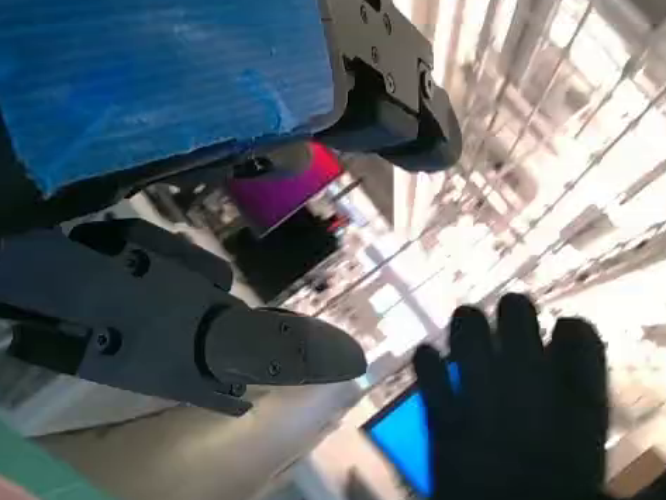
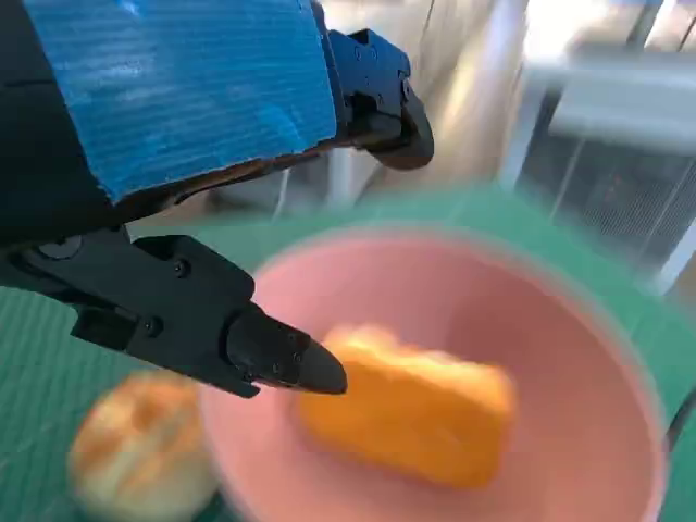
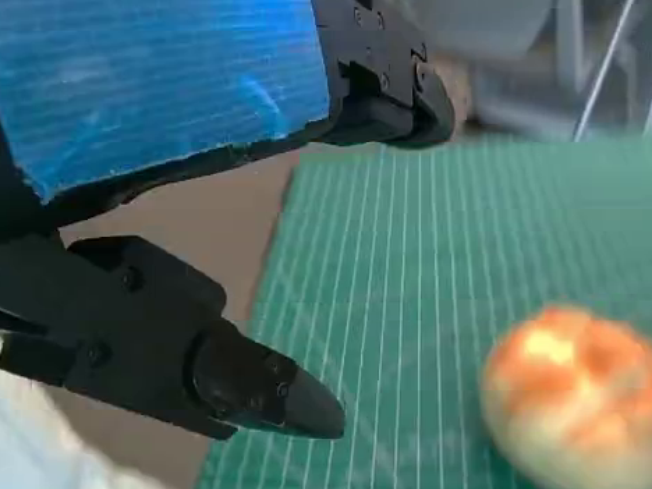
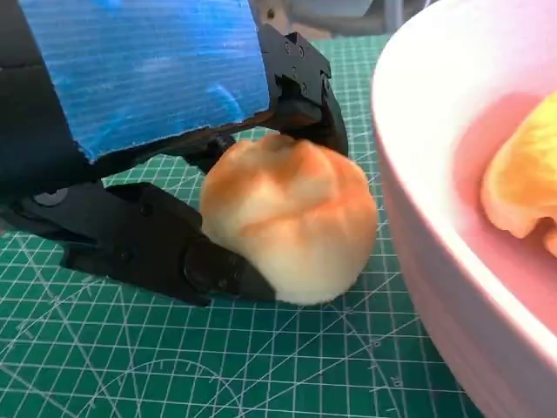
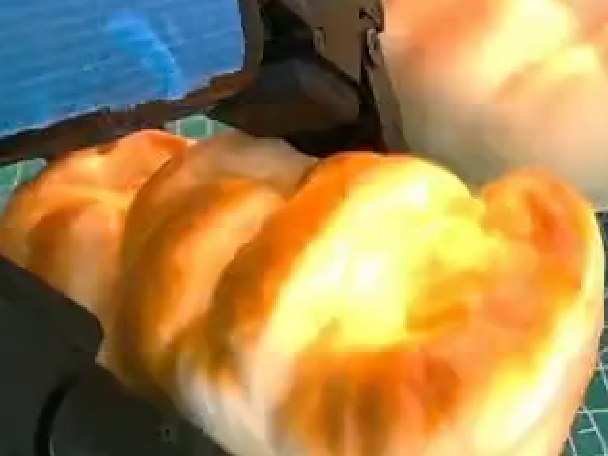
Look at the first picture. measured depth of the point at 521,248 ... 573cm
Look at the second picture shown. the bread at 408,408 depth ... 19cm
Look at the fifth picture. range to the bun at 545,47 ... 17cm
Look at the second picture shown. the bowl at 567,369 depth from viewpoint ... 21cm
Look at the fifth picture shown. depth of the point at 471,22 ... 17cm
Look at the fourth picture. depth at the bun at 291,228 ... 12cm
